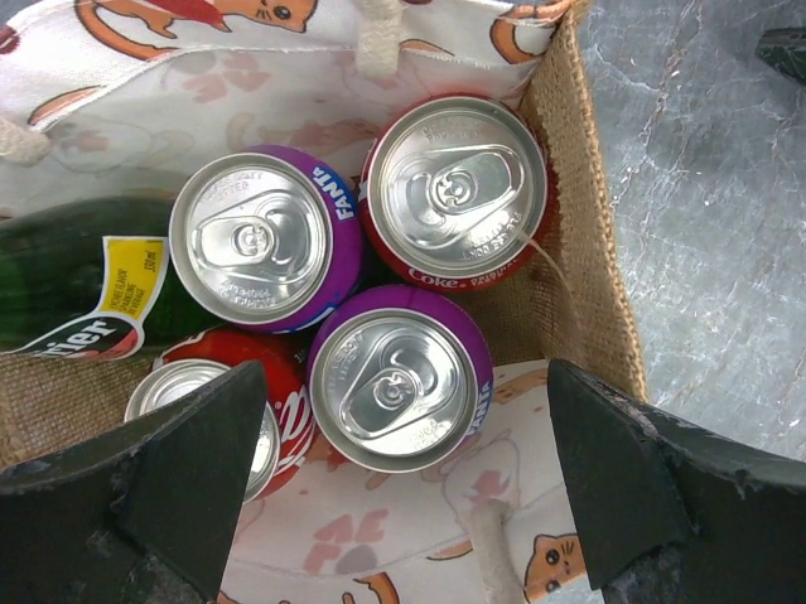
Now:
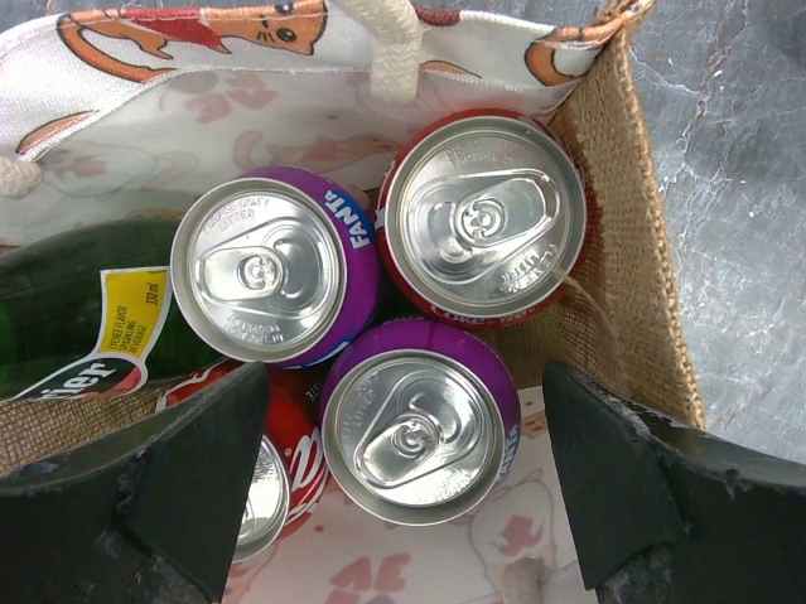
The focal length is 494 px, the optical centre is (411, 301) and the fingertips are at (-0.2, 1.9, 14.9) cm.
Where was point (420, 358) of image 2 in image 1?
[400, 318]
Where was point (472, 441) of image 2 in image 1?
[447, 394]
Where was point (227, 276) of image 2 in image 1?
[222, 244]
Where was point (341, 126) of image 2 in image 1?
[327, 111]
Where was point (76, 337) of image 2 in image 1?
[75, 297]
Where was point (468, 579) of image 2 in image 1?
[441, 524]
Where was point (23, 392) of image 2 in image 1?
[30, 344]
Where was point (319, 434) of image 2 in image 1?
[307, 391]
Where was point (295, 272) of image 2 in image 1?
[285, 241]
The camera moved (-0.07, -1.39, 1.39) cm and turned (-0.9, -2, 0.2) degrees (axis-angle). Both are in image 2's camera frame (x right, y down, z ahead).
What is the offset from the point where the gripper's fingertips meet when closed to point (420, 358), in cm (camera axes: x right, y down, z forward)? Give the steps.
Match in image 1: (400, 318)
Lens distortion: small
Without the rotation = (400, 318) rotated by (0.9, 2, -0.2) degrees = (417, 310)
Parallax in y = 310 − 358 = -48 px
Pixels from centre = 310 − 301 = 9 px
Depth = (focal length × move down − pixels from centre × move ahead) ÷ parallax = (494 × (-1.39) − 9 × 1.39) ÷ (-48) = (-686.66 − 12.51) ÷ (-48) = -699.17 ÷ (-48) = 14.6 cm
Right of the camera = (x − centre x) × depth ÷ focal length = (420 − 411) × 14.6 ÷ 494 = 0.3 cm
Down from the camera = (y − centre y) × depth ÷ focal length = (358 − 301) × 14.6 ÷ 494 = 1.7 cm
Offset = (right, down, depth) − fingertips = (0.3, 1.7, 14.6) − (-0.2, 1.9, 14.9) = (0.5, -0.2, -0.3) cm
Would the fingertips close on that exact spot? yes
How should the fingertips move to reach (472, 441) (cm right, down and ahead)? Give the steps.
Match in image 1: (447, 394)
Lens distortion: small
Without the rotation = (447, 394) rotated by (0.9, 2, -0.2) degrees = (465, 386)
Parallax in y = 386 − 441 = -55 px
Pixels from centre = 386 − 301 = 85 px
Depth = (focal length × move down − pixels from centre × move ahead) ÷ parallax = (494 × (-1.39) − 85 × 1.39) ÷ (-55) = (-686.66 − 118.15) ÷ (-55) = -804.81 ÷ (-55) = 14.6 cm
Right of the camera = (x − centre x) × depth ÷ focal length = (472 − 411) × 14.6 ÷ 494 = 1.8 cm
Down from the camera = (y − centre y) × depth ÷ focal length = (441 − 301) × 14.6 ÷ 494 = 4.1 cm
Offset = (right, down, depth) − fingertips = (1.8, 4.1, 14.6) − (-0.2, 1.9, 14.9) = (2.0, 2.2, -0.3) cm
Would the fingertips close on that exact spot? maybe
